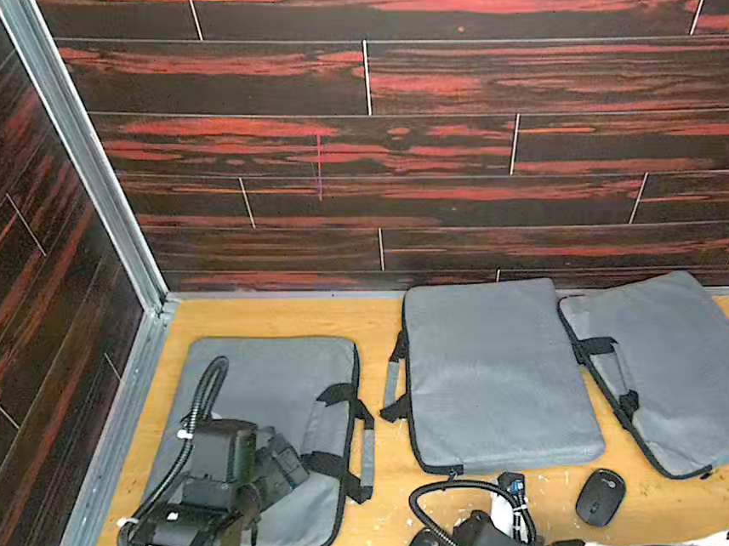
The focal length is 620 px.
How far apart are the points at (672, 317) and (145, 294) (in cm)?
100.8
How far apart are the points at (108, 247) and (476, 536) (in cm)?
84.2
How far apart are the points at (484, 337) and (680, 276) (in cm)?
41.1
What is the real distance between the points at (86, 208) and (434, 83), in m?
0.603
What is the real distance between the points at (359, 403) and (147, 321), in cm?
49.9
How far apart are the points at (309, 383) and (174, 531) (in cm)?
49.1
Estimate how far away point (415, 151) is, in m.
0.987
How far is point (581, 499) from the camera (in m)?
0.935
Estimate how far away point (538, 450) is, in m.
0.967
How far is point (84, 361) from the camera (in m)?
1.017
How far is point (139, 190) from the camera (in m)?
1.063
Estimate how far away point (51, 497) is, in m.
0.928
